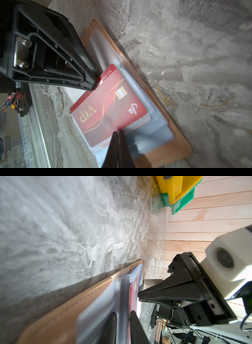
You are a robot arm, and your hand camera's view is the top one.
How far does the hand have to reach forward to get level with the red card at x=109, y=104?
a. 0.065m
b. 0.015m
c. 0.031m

b.

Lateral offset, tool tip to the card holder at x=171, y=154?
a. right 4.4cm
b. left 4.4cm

a.

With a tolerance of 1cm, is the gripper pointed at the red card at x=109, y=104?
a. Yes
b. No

b.

